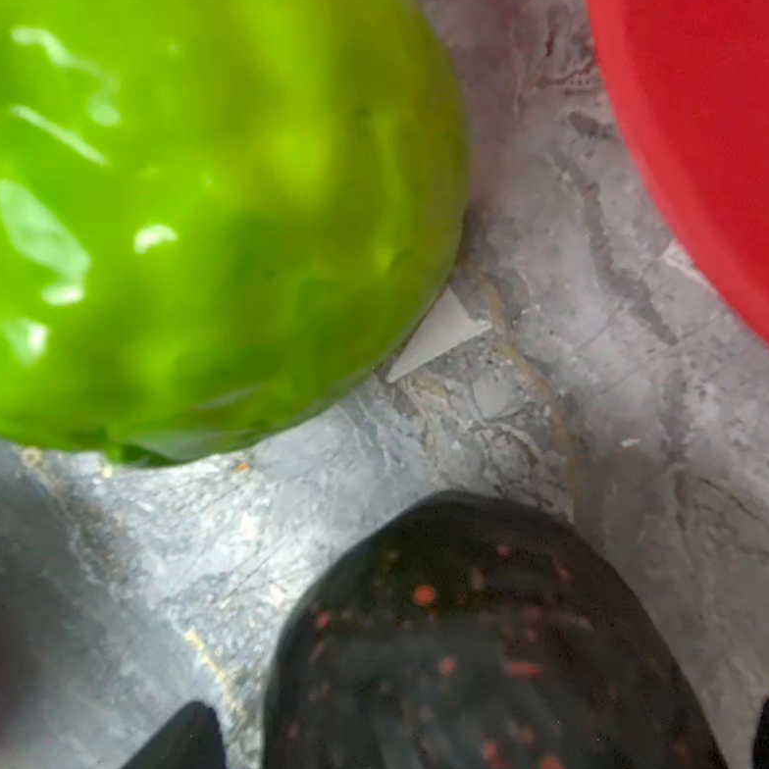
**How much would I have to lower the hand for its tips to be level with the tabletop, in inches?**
0.9 in

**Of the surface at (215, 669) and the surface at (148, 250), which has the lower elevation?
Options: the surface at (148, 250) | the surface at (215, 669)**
the surface at (215, 669)

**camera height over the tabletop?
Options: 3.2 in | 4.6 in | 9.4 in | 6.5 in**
4.6 in

